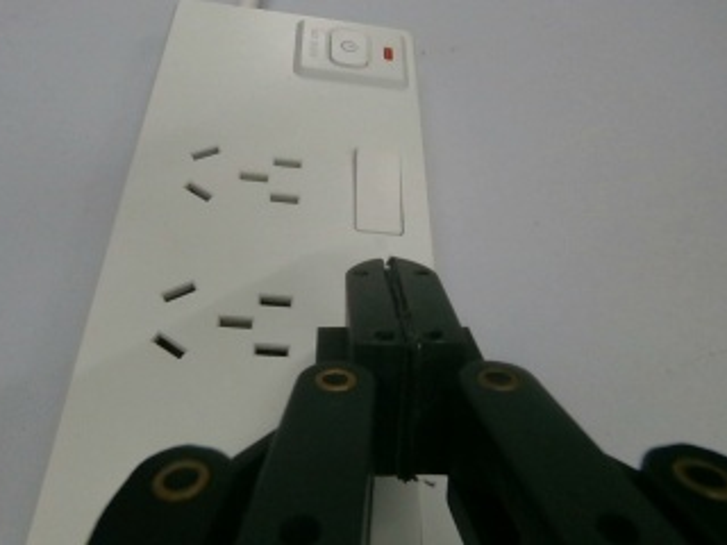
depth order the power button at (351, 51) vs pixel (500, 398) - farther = power button at (351, 51)
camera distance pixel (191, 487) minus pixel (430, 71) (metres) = -0.153
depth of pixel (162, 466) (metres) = 0.058
